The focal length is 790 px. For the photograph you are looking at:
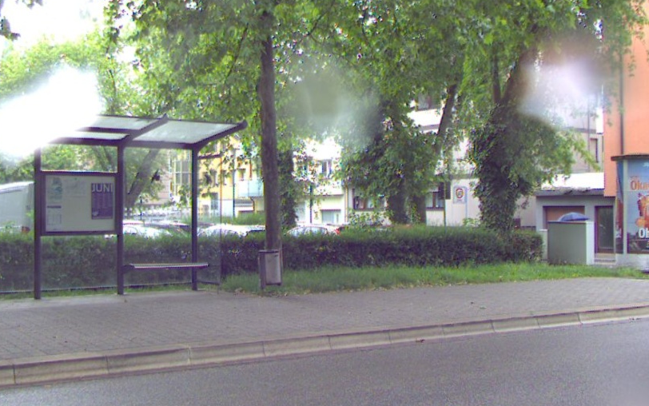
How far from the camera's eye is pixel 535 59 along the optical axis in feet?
74.0

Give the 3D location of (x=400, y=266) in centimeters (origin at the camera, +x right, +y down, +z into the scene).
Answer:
(145, 123, 1631)

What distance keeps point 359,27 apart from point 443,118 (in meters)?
12.3

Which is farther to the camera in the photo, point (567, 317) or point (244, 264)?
point (244, 264)

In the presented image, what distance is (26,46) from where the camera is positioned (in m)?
38.6

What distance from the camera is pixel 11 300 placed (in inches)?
441

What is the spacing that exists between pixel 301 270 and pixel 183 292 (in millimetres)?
3131

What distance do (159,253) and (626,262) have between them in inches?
455

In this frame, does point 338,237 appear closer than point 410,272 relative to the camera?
No

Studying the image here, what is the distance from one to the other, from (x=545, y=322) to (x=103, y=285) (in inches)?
282

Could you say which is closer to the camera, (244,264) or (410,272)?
(410,272)

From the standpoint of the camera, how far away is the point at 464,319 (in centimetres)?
1152

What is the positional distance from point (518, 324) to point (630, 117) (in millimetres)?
28433

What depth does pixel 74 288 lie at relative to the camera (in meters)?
12.7

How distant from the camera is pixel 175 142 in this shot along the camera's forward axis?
13984 millimetres

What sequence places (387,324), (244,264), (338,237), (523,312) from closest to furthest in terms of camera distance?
(387,324) → (523,312) → (244,264) → (338,237)

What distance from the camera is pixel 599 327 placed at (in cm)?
1164

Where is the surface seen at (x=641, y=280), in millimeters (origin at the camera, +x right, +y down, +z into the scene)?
(6171, 1491, 17043)

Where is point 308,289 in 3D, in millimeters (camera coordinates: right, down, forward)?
(-326, 1427, 13688)

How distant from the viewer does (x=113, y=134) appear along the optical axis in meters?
13.1

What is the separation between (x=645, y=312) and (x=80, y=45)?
3478 cm

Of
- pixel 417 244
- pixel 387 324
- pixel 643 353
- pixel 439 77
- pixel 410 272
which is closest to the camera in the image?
pixel 643 353

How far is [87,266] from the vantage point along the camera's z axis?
15.1m
